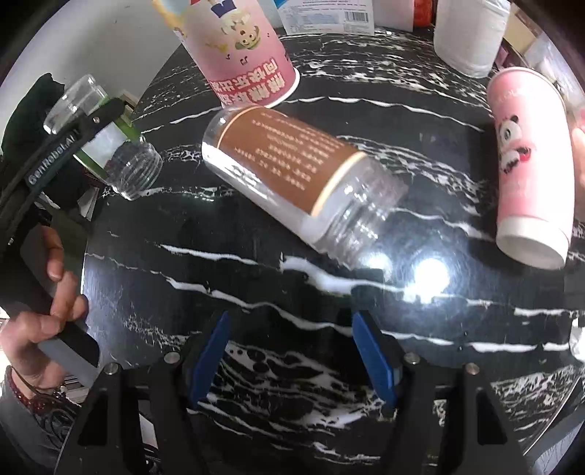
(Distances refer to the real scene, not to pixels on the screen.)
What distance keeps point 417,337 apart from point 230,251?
15.1 cm

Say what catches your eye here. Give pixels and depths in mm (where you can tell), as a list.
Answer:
- brown label (292,171): 100 mm
- white roll (467,33)
- pink panda cup (529,164)

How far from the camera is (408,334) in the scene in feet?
0.42

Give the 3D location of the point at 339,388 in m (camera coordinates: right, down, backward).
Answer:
(0.034, 0.095, -0.134)

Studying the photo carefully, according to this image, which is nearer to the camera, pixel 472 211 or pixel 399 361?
pixel 399 361

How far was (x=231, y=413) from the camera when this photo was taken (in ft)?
0.50

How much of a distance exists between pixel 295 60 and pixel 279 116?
0.530ft

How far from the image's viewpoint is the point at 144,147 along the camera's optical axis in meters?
0.16

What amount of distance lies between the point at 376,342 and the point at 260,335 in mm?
96

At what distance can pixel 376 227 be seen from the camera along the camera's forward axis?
0.300 feet

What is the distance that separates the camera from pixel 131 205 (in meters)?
0.22

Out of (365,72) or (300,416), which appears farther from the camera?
(365,72)

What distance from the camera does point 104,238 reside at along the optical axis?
230 mm

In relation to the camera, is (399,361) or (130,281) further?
(130,281)

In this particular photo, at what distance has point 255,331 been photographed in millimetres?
156

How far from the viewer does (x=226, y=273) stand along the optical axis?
0.17 meters

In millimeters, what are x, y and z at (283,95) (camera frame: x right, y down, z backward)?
(-7, -150, -177)
